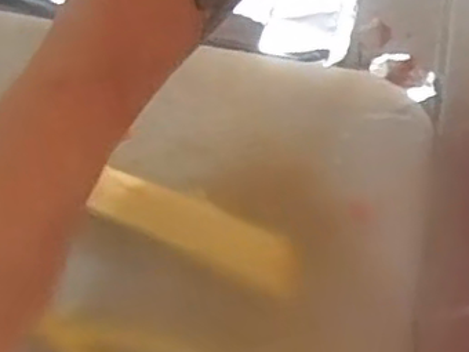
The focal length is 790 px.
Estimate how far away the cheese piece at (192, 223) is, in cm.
37.2
